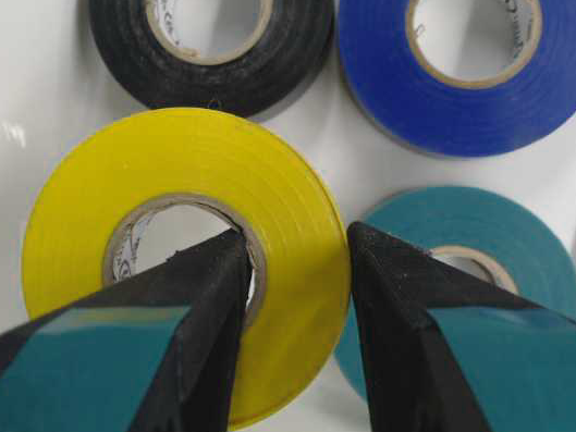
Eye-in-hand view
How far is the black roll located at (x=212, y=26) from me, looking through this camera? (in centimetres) Maybe 20.4 cm.
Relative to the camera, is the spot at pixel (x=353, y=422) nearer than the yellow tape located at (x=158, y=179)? nope
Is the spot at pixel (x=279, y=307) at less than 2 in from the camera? nope
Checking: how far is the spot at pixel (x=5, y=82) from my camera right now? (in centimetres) About 20.6 cm.
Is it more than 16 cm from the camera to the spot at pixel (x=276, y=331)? nope
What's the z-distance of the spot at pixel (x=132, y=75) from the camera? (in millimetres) 191 mm, roughly.
